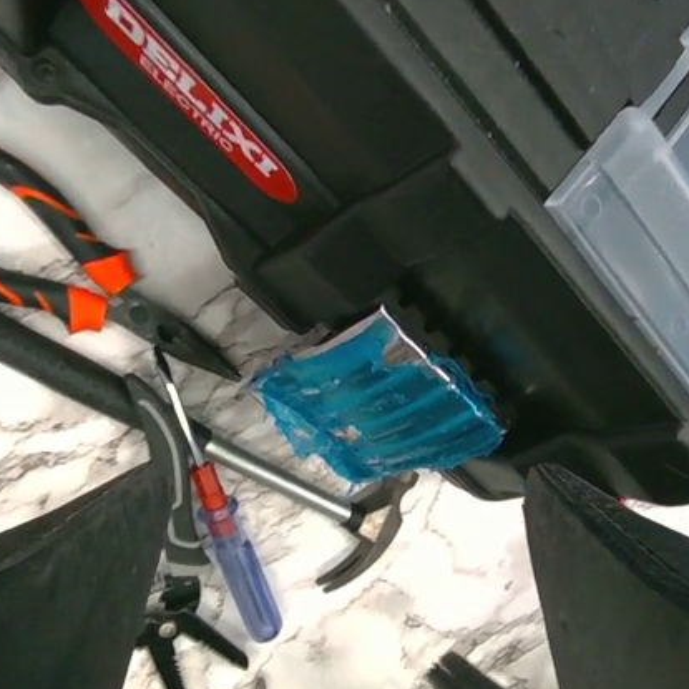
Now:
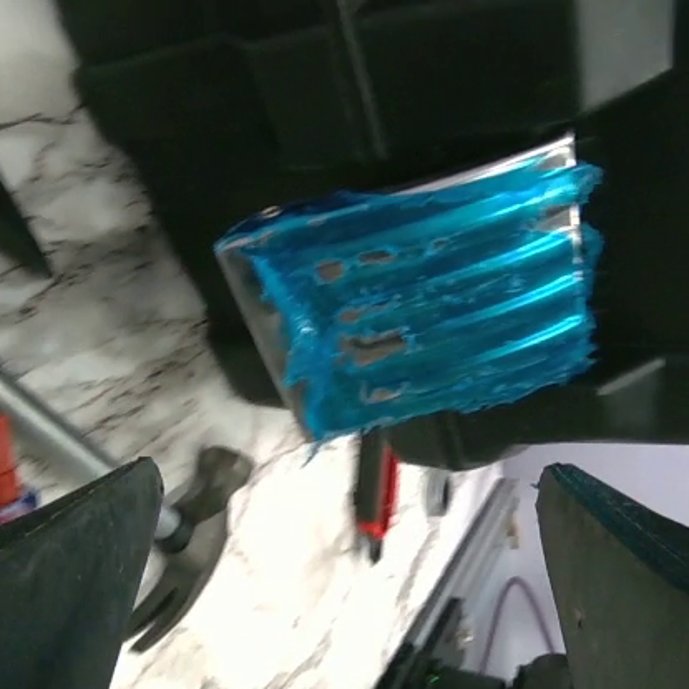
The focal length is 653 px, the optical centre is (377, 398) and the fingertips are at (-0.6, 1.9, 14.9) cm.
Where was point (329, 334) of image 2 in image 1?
[319, 429]
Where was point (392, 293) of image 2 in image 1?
[332, 407]
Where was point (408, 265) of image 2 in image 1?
[331, 393]
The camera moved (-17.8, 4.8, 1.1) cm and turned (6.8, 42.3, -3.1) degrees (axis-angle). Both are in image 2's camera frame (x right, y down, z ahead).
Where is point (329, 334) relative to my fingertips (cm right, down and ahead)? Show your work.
Same point in image 1: (319, 429)
Lens distortion: small
Without the rotation = (319, 429) rotated by (-6.8, -42.3, 3.1) degrees = (-347, 523)
Parallax in x = -347 − 329 = -676 px
Pixels from centre = -347 − 377 = -724 px
Depth = (focal length × move right − pixels from centre × move ahead) / parallax = (653 × (-17.8) − (-724) × 1.1) / (-676) = (-11623.4 − (-796.4)) / (-676) = -10827 / (-676) = 16.0 cm
Right of the camera = (x − centre x) × depth / focal length = (329 − 377) × 16.0 / 653 = -1.2 cm
Down from the camera = (y − centre y) × depth / focal length = (334 − 398) × 16.0 / 653 = -1.6 cm
From the fingertips = (right, down, depth) − fingertips = (-1.2, -1.6, 16.0) − (-0.6, 1.9, 14.9) = (-0.6, -3.5, 1.1) cm
Between the fingers? no
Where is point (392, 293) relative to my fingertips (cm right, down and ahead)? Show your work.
Same point in image 1: (332, 407)
Lens distortion: small
Without the rotation = (332, 407) rotated by (-6.8, -42.3, 3.1) degrees = (-314, 490)
Parallax in x = -314 − 392 = -706 px
Pixels from centre = -314 − 377 = -691 px
Depth = (focal length × move right − pixels from centre × move ahead) / parallax = (653 × (-17.8) − (-691) × 1.1) / (-706) = (-11623.4 − (-760.1)) / (-706) = -10863.3 / (-706) = 15.4 cm
Right of the camera = (x − centre x) × depth / focal length = (392 − 377) × 15.4 / 653 = 0.4 cm
Down from the camera = (y − centre y) × depth / focal length = (293 − 398) × 15.4 / 653 = -2.5 cm
From the fingertips = (right, down, depth) − fingertips = (0.4, -2.5, 15.4) − (-0.6, 1.9, 14.9) = (1.0, -4.4, 0.5) cm
Between the fingers? no
